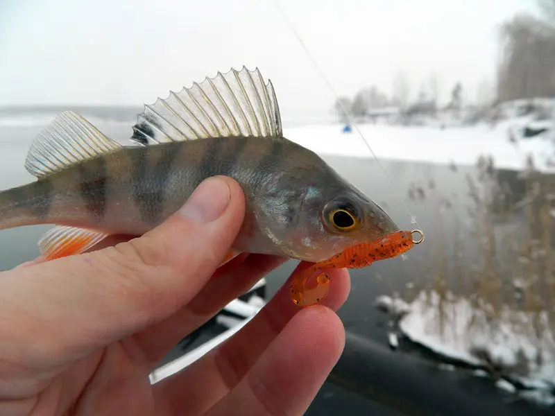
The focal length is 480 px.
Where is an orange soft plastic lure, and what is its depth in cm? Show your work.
Pixel: (349, 258)
Opposite edges: (291, 295), (418, 229)
Apparent span = √((418 − 291)² + (295 − 229)²) = 143 px
True span ≈ 4.5 cm
Distance from the camera = focal length × true span / apparent span = 480 × 4.5 / 143 = 15.1 cm
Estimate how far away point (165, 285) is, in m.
0.136
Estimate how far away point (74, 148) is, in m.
0.178
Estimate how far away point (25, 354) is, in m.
0.120
